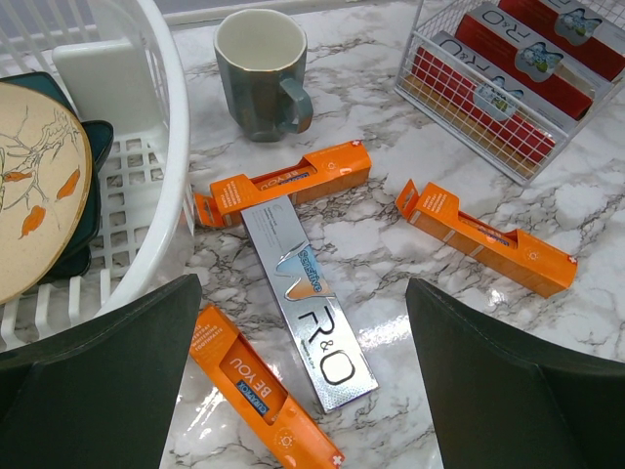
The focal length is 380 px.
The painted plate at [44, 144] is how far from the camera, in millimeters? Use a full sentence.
The camera is separated from the painted plate at [44, 144] by 320 millimeters.
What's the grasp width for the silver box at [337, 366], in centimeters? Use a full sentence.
Width-wise, the silver box at [337, 366] comes in at 4.5 centimeters.
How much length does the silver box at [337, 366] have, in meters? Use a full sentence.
The true length of the silver box at [337, 366], not its pixel size, is 0.183 meters.
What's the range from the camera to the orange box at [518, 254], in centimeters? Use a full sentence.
In camera coordinates, the orange box at [518, 254] has a depth of 35.6 centimeters.
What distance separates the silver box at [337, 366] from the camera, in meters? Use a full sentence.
From the lens, the silver box at [337, 366] is about 0.297 meters away.
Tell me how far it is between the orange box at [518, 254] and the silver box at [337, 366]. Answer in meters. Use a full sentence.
The straight-line distance between the orange box at [518, 254] and the silver box at [337, 366] is 0.201 meters.
